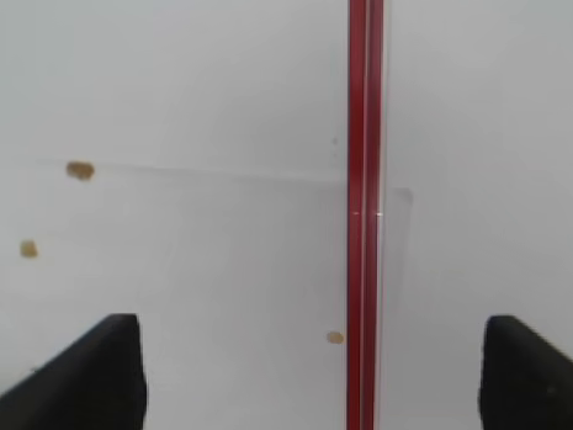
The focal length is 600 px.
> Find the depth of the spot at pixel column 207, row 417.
9in.
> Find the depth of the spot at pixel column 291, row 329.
9in.
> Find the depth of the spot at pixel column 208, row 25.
7in.
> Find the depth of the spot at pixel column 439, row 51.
7in.
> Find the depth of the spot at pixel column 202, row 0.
7in.
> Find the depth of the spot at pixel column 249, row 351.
9in.
